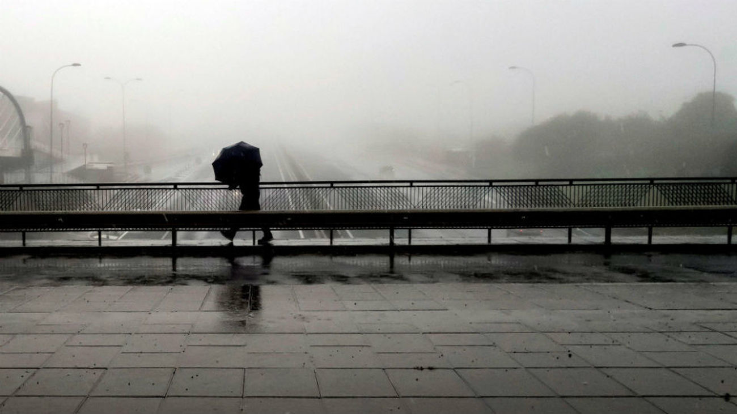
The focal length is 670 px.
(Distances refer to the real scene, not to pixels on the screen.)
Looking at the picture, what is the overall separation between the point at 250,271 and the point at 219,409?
20.0 feet

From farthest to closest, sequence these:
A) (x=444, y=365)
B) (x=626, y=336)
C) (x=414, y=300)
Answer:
(x=414, y=300) > (x=626, y=336) > (x=444, y=365)

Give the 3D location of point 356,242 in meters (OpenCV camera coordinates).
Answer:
(-0.26, 0.78, 14.85)

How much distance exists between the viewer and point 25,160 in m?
73.8

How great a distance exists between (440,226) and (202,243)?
15.9 feet

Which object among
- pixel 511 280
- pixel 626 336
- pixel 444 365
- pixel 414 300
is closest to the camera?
pixel 444 365

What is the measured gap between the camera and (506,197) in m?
16.2

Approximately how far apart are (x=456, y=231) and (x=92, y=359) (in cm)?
2971

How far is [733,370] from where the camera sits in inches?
225

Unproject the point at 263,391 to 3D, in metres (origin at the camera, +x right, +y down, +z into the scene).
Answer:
(-0.80, 1.41, 5.09)

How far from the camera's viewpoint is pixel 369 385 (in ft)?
17.4

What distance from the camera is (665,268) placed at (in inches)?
445

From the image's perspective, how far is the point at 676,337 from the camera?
22.4 feet

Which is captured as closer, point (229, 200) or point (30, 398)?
point (30, 398)

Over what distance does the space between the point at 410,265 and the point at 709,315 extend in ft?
16.2

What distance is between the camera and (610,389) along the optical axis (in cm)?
524

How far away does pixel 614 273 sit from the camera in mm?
10797

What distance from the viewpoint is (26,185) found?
46.8 ft

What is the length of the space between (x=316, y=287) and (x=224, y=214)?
4408mm

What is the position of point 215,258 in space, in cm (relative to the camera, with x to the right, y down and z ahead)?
(-278, 94, 1209)

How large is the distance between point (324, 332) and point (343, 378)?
4.75 ft

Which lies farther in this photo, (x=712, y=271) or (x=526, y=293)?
(x=712, y=271)

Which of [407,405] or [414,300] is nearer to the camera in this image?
[407,405]
